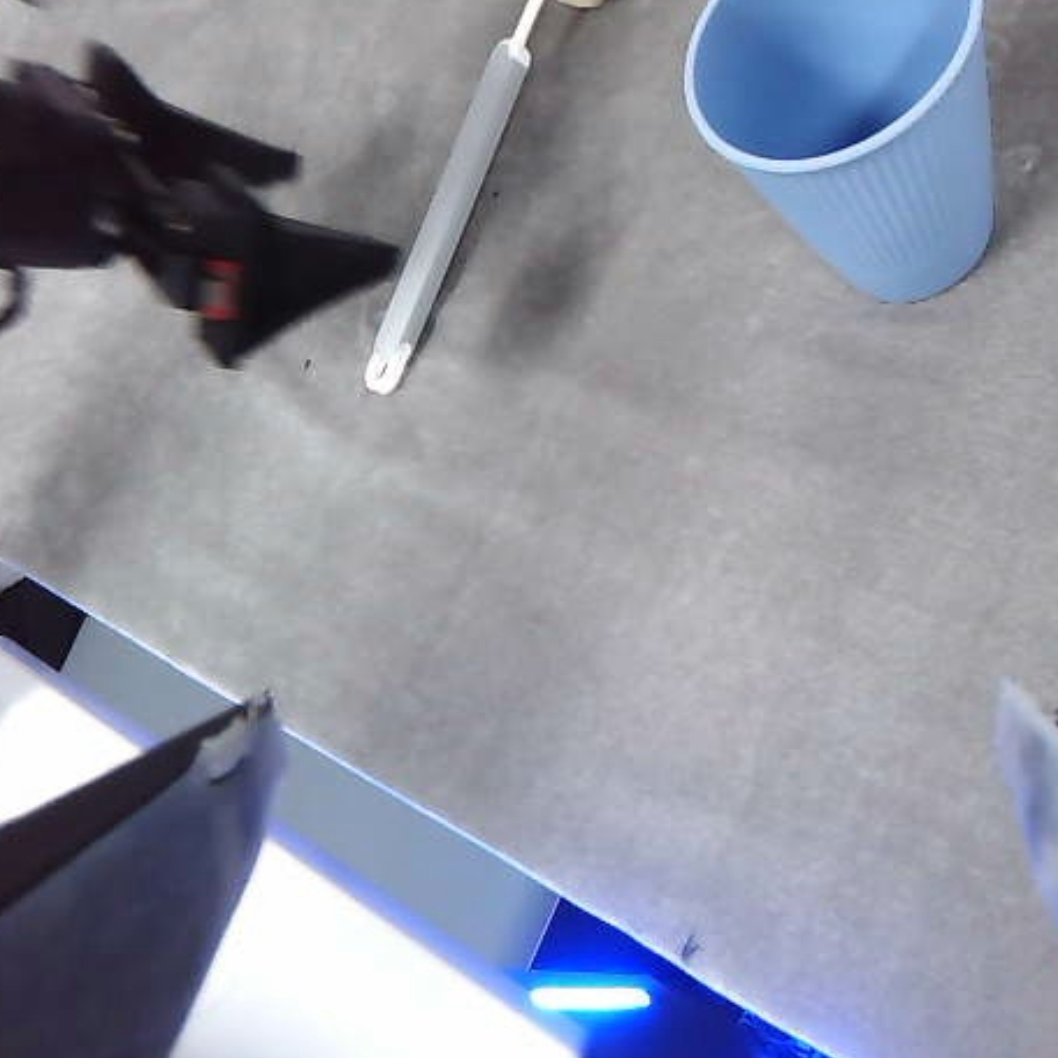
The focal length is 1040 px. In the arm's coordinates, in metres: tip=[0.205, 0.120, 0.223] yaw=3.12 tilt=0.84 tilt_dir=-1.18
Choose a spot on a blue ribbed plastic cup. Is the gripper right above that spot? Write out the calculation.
Blue ribbed plastic cup: at (836, 84)
Going straight down, the gripper lands at: (937, 857)
Gap right in the picture ≈ 0.001 m
Gap up in the picture ≈ 0.240 m
Picture right, in the arm's axes = (cos(yaw), sin(yaw)) = (cos(3.12), sin(3.12)) = (-1.000, 0.022)
Picture up, in the arm's axes = (-sin(yaw), cos(yaw)) = (-0.022, -1.000)
Move = gap right · picture right + gap up · picture up = 0.001 · (-1.000, 0.022) + 0.240 · (-0.022, -1.000) = (-0.006, -0.240) m
Target = tip + move = (0.205, 0.120) + (-0.006, -0.240) = (0.199, -0.120) m
Distance to move = √((-0.006)² + (-0.240)²) = 0.240 m
Lined up (within 0.02 m)? 0.240 ≥ 0.02, so no
